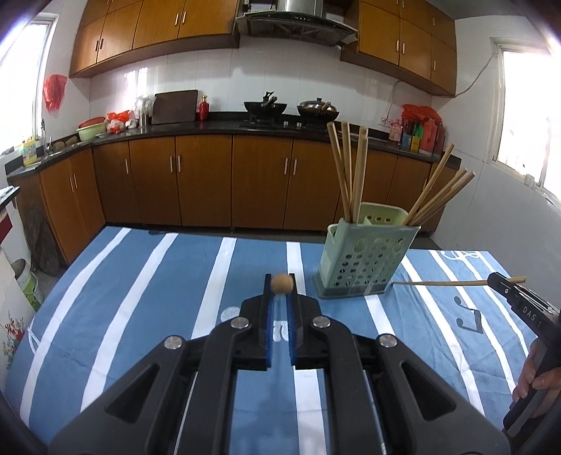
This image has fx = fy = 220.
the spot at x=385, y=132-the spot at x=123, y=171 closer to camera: spot at x=123, y=171
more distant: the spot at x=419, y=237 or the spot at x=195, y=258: spot at x=419, y=237
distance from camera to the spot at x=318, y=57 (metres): 1.43
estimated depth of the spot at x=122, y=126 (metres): 1.41
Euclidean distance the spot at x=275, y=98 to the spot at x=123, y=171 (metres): 1.20
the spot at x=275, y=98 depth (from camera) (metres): 1.22
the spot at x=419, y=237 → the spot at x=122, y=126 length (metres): 3.02
